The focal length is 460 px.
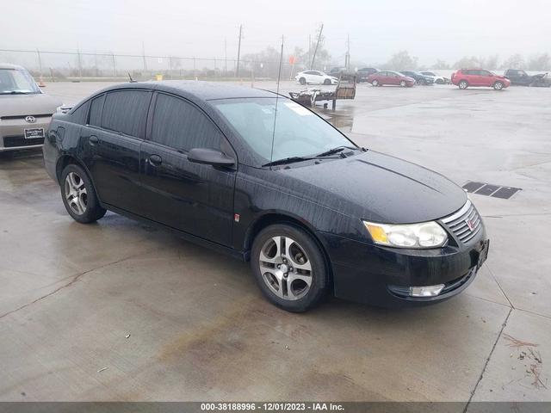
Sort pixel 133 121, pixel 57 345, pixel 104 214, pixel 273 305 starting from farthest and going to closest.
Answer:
pixel 104 214 → pixel 133 121 → pixel 273 305 → pixel 57 345

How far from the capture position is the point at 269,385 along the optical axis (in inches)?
108

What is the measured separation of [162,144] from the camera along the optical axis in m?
4.20

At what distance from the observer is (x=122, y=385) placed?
2.72 meters

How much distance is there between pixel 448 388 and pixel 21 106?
805 centimetres

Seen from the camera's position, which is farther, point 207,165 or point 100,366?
point 207,165

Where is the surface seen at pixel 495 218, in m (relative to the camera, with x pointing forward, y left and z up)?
(5.76, -2.73, -0.15)

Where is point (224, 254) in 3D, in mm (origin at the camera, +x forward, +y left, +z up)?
(3928, 433, -404)

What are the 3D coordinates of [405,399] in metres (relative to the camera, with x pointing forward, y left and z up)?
(2.68, -0.75, -1.11)

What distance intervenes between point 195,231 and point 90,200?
164 centimetres

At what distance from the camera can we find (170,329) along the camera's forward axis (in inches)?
129

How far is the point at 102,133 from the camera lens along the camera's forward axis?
4.73m

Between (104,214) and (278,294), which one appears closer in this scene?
(278,294)

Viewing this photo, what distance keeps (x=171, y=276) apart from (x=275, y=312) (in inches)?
42.1

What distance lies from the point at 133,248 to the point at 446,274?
3.00m

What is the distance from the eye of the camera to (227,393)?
2.67 metres

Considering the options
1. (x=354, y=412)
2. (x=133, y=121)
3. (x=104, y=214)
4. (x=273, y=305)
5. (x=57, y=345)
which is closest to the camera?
(x=354, y=412)

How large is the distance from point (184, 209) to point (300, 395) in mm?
1968

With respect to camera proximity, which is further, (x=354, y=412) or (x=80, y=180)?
(x=80, y=180)

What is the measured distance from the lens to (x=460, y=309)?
3660 mm

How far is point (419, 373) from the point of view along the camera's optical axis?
2.90 m

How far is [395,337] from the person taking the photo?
328cm

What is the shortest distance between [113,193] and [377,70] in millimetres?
43755
